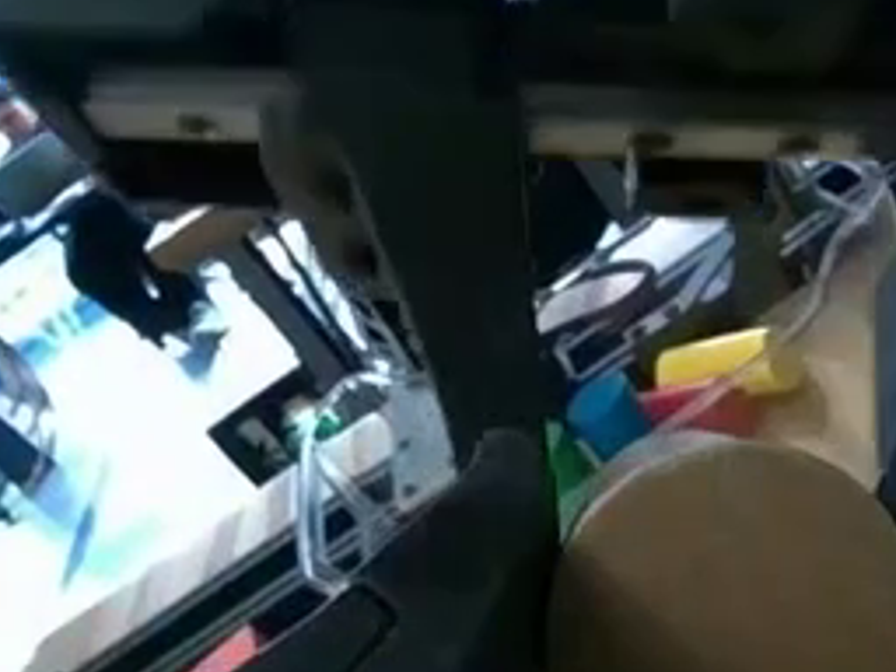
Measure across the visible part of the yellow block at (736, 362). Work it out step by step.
Real span ≈ 6.5 cm
Edge pixels: (659, 362), (799, 362)
Apparent span = 799 − 659 = 140 px
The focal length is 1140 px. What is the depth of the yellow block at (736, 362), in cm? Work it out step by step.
Depth = focal length × real span / apparent span = 1140 × 6.5 / 140 = 52.9 cm
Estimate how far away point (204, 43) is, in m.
0.13
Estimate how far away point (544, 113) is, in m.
0.15
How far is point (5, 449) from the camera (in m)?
3.96
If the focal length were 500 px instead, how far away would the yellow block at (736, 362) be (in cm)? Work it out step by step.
Depth = focal length × real span / apparent span = 500 × 6.5 / 140 = 23.2 cm
